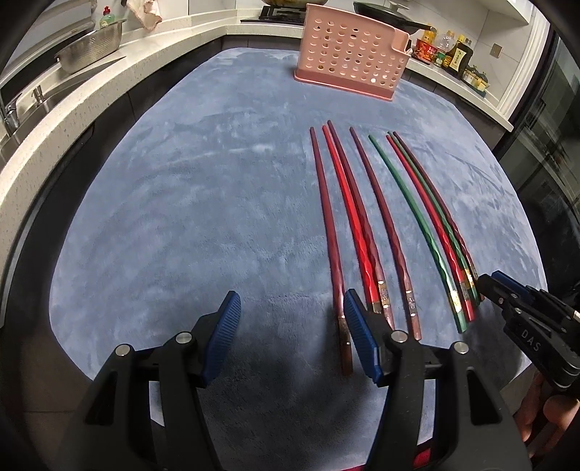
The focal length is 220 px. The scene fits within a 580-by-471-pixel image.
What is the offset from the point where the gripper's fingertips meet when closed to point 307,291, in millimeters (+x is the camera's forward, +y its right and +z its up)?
(15, 11, -3)

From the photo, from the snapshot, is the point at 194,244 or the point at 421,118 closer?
the point at 194,244

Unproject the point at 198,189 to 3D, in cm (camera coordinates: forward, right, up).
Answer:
(17.4, -7.8, 3.8)

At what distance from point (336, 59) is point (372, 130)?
148 millimetres

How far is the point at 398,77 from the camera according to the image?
284 mm

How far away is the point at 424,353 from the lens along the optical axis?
6.8cm

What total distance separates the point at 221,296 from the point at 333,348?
7.9 centimetres

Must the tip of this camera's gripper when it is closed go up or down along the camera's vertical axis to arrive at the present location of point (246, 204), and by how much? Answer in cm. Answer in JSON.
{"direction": "up", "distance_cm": 5.9}

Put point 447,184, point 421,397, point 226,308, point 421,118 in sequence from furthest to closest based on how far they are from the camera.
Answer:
point 421,118, point 447,184, point 226,308, point 421,397

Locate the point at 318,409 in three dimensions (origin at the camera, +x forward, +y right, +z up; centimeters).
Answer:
(10.7, 1.7, -10.9)

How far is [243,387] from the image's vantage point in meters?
0.11

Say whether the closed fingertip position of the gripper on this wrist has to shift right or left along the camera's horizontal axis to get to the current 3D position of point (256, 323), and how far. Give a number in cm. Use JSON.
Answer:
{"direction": "left", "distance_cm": 2.1}

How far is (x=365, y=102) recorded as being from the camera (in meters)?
0.30

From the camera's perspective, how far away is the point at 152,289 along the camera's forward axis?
13.1cm

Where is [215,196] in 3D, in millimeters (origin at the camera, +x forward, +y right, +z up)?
(173, -61, 32)

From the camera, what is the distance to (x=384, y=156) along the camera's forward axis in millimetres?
226

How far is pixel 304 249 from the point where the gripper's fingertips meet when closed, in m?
0.04

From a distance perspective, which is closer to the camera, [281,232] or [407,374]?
[407,374]

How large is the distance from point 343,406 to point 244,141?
244 mm

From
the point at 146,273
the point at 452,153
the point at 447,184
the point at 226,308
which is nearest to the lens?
the point at 226,308

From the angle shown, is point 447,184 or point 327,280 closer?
point 327,280

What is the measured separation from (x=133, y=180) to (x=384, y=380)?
0.24m

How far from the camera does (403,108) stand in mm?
324

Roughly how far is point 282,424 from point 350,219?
6.27 inches

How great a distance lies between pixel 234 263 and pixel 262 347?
0.06 metres

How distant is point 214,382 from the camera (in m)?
0.11

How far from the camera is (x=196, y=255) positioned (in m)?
0.15
